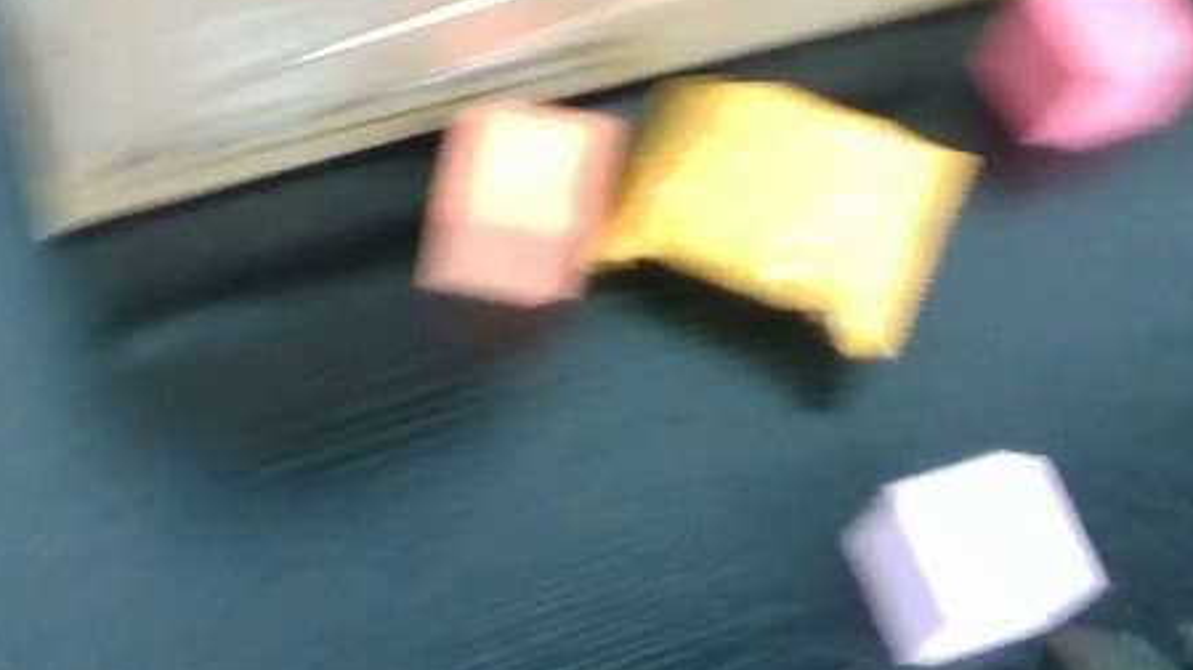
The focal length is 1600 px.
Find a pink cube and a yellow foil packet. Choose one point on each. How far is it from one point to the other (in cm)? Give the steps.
Pink cube: pixel (1101, 49), depth ≈ 47.6 cm
Yellow foil packet: pixel (793, 200), depth ≈ 44.5 cm
Gap in the image plane ≈ 10.6 cm
Depth gap = 47.6 − 44.5 = 3.1 cm
Distance = √(gap in the image plane² + depth gap²) = √(10.6² + 3.1²) = 11.0 cm
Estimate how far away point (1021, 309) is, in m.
0.46
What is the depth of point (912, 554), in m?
0.40
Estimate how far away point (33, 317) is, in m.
0.43
